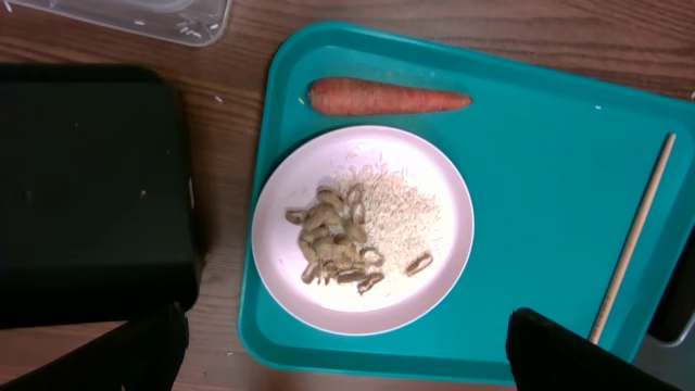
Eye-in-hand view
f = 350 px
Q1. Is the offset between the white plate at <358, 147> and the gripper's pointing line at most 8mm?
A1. no

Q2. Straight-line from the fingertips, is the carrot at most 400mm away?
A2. yes

